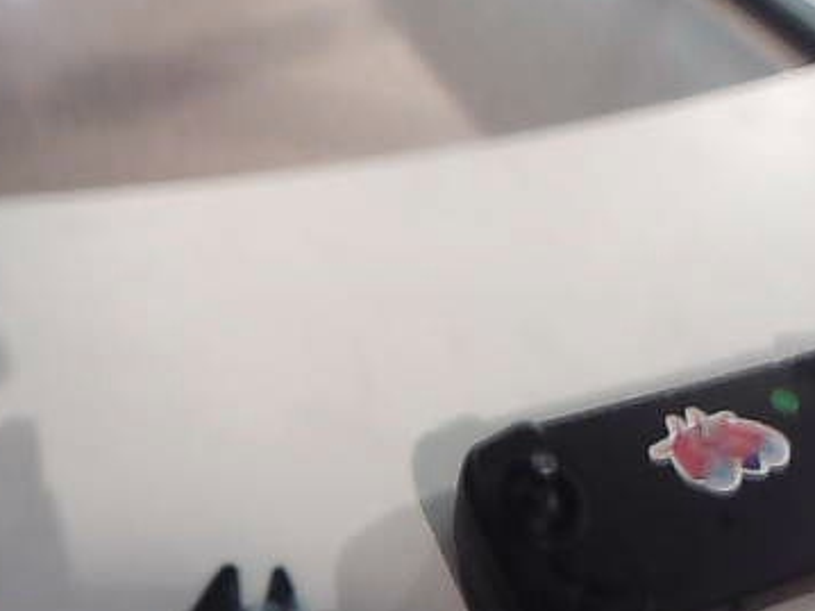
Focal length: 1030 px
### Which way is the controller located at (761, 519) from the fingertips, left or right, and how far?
right: 14.6 centimeters

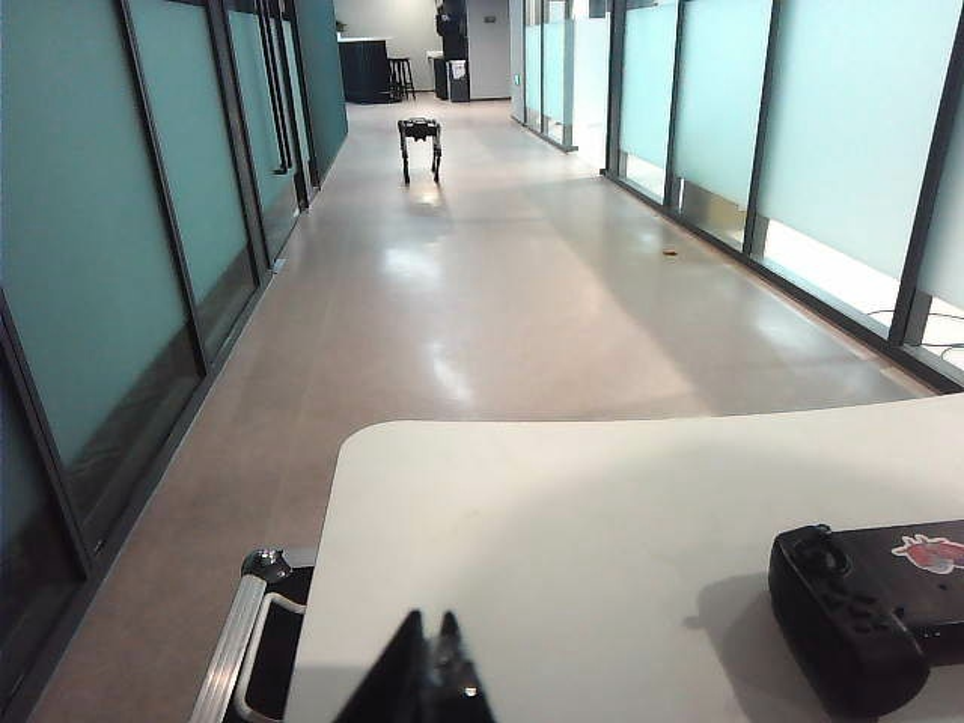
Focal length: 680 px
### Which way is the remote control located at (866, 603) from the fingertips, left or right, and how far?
right: 20.1 centimeters

